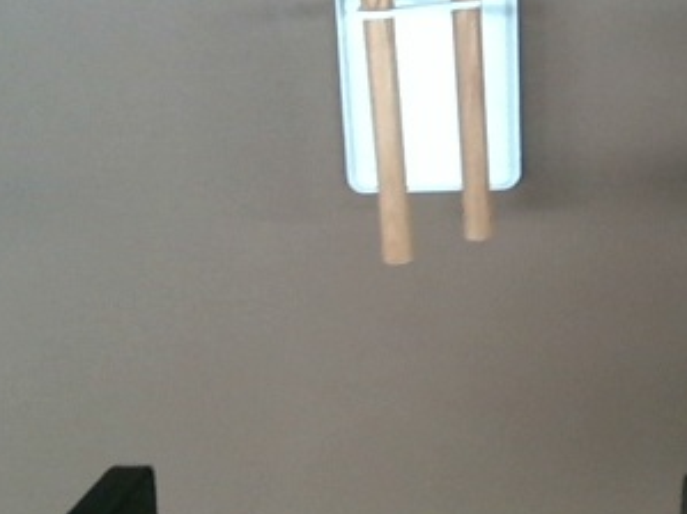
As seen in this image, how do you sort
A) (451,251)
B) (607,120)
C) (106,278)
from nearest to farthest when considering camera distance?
(607,120), (451,251), (106,278)

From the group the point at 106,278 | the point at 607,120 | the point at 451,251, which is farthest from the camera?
the point at 106,278

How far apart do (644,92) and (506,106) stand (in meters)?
0.085

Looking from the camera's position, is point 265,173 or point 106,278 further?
point 106,278

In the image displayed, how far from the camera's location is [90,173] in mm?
584

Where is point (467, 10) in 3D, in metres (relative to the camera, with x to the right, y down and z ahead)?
(0.059, -0.118, 0.415)

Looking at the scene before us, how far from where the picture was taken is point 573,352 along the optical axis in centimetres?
58.0

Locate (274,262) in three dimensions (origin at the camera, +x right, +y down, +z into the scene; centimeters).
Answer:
(-4.2, 0.3, 58.8)

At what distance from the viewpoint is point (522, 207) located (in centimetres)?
55.1

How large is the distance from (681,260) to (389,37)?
26.4cm

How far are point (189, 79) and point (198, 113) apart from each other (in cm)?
2.2

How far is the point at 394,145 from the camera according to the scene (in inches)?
16.40

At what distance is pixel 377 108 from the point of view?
412mm

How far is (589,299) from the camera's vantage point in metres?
0.565

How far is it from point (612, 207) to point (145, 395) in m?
0.336

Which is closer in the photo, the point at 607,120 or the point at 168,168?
the point at 607,120

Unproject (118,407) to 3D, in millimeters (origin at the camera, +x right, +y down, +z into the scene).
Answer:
(-149, 101, 641)

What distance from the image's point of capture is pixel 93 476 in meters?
0.662

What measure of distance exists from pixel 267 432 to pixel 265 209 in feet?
0.523

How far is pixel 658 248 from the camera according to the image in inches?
21.52

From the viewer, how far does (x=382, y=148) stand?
0.417m

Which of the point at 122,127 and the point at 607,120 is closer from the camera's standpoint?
the point at 607,120

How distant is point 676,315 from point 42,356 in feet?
1.383
